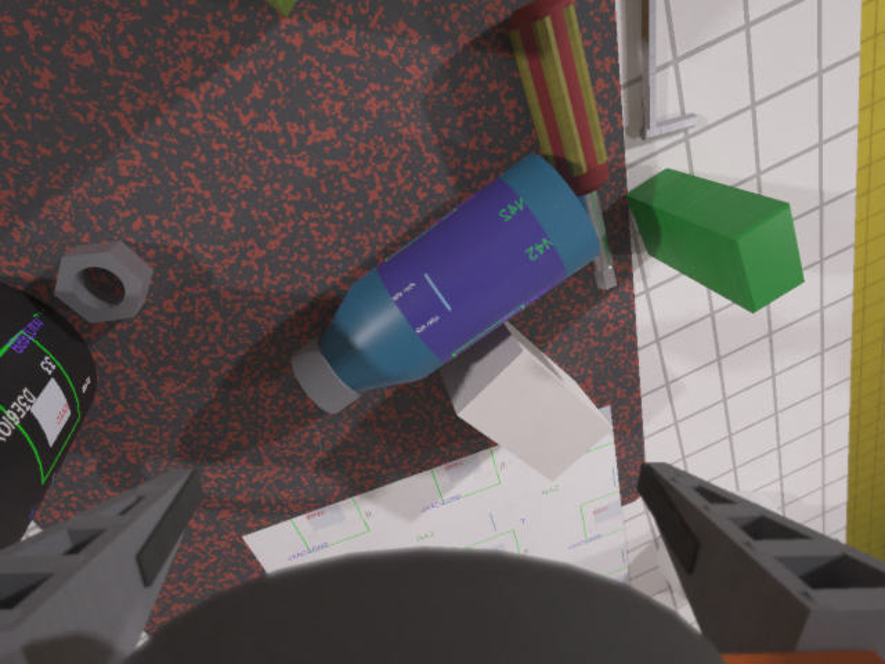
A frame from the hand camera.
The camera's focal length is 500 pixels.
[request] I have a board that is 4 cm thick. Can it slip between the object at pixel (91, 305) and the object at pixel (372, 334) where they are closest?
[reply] Yes.
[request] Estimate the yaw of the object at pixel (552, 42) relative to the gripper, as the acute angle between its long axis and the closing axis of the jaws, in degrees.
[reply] 67
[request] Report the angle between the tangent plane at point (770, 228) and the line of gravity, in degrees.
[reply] 89
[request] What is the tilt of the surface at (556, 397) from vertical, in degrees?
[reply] 90
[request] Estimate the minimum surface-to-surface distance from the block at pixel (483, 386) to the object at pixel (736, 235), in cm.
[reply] 7
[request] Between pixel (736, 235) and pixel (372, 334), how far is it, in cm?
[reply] 13
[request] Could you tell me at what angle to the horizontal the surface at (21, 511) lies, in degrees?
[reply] 88
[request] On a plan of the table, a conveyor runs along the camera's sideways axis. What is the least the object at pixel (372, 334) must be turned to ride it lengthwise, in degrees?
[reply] 34
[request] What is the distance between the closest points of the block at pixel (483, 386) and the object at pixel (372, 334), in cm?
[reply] 1
